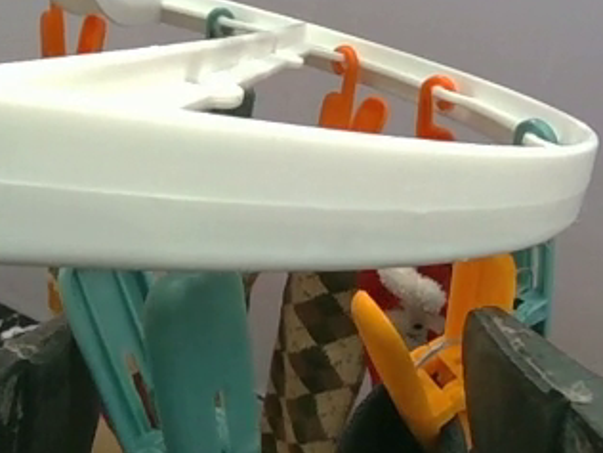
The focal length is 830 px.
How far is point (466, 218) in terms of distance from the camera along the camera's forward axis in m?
0.107

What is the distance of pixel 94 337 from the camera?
0.122 m

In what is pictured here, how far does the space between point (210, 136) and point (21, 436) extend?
0.167ft

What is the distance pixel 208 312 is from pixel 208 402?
0.015 m

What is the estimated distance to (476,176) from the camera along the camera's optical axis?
0.348 feet

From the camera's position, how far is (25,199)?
0.077 m

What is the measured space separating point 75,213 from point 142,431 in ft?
0.192

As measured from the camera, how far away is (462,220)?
106 millimetres

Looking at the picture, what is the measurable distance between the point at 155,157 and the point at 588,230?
0.453 meters

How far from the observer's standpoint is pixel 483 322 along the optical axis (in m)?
0.132

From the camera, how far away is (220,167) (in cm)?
8.5

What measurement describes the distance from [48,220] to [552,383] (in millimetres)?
61

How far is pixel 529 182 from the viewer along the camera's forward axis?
11.5 centimetres

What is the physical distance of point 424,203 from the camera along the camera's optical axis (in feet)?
0.332

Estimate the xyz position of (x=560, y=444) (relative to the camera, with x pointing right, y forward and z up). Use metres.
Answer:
(0.029, 0.091, -0.024)

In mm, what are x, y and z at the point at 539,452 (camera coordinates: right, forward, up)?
(29, 99, -27)

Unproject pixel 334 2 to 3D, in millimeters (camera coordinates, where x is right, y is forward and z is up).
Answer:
(21, 517, 140)
